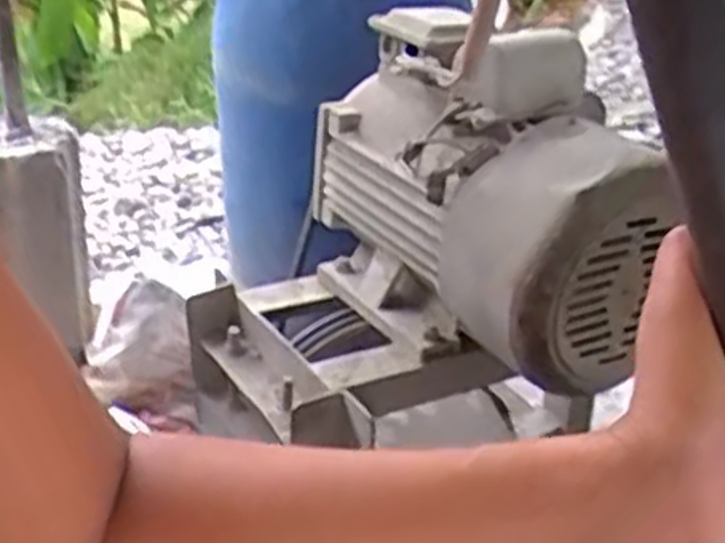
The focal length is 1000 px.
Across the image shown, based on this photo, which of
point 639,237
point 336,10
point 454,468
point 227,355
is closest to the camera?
point 454,468

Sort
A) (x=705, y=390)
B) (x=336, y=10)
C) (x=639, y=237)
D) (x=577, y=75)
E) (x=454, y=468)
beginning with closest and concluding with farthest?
(x=705, y=390), (x=454, y=468), (x=639, y=237), (x=577, y=75), (x=336, y=10)

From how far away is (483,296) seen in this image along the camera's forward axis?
934 mm

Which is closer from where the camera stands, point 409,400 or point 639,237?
point 639,237

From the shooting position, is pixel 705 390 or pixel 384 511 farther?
pixel 384 511

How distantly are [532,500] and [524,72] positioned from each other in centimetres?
71.0

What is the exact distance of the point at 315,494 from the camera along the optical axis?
1.267 feet

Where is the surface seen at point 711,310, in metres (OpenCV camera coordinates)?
(0.119, 0.013, 0.337)

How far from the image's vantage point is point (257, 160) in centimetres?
168.8

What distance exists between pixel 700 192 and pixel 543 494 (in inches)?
4.62

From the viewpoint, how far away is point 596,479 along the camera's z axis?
0.338 m

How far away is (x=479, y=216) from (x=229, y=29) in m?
0.955

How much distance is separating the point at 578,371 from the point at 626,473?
62.5cm

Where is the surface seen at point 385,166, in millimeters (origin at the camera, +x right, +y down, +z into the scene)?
(24, -108, 1026)

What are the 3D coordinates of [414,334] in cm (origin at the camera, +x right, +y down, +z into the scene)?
(5.4, 6.5, 103.2)

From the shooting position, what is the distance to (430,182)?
0.976 metres

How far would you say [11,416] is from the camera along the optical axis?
343 mm

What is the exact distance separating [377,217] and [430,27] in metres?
0.207

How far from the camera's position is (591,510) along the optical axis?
1.110ft

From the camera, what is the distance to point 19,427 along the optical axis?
1.135 ft

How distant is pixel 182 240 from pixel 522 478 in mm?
2495

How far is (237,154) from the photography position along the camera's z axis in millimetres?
1756
